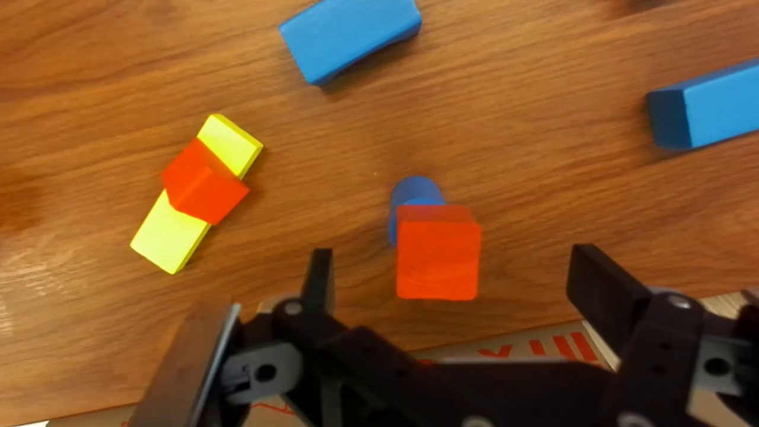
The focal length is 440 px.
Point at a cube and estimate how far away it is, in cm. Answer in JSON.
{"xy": [437, 258], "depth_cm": 14.1}
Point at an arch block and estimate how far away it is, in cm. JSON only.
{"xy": [349, 35], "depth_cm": 19.0}
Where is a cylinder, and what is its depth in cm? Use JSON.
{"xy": [415, 191], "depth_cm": 19.5}
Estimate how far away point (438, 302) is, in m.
0.248
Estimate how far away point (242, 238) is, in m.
0.247
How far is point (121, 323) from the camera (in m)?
0.266
